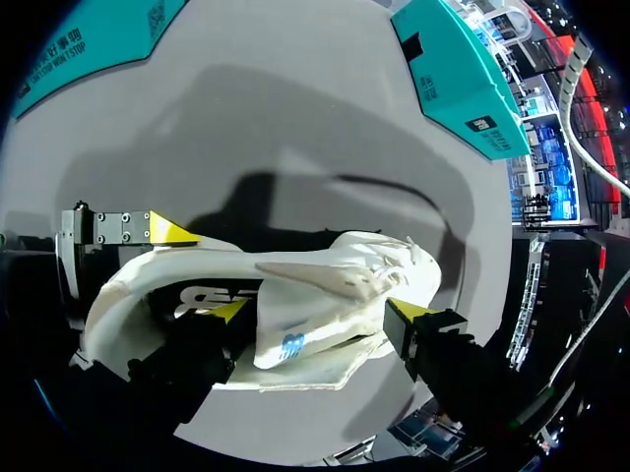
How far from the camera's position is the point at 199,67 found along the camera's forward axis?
5.56 inches

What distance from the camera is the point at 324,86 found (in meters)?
0.202

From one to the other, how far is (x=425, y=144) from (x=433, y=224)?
12.5 cm

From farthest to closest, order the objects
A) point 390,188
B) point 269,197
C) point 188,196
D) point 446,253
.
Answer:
point 446,253, point 390,188, point 269,197, point 188,196

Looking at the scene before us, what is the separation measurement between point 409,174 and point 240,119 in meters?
0.215

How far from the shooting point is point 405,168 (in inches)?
9.90

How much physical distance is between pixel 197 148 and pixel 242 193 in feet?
0.193

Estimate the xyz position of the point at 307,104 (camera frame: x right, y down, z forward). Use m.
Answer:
(-0.013, -0.128, 0.193)

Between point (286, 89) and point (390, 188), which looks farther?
point (390, 188)

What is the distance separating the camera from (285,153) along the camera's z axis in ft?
0.605

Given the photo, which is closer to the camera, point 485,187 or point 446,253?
point 446,253

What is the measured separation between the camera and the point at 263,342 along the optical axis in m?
0.087

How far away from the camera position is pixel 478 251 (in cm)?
36.2

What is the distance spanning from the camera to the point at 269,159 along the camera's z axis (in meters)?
0.178

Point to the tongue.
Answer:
[304, 330]

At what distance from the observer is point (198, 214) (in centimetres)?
15.2

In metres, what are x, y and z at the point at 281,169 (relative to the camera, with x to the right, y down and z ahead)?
(-0.035, -0.052, 0.182)

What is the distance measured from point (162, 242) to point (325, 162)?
0.525 feet
